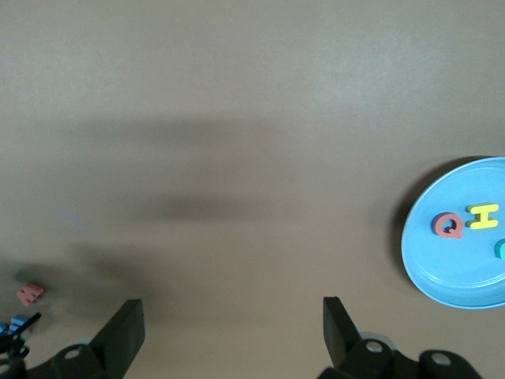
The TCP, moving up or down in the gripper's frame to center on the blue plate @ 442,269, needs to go 2.8 inches down.
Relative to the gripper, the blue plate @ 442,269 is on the right.
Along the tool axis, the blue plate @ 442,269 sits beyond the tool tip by 8.8 inches.
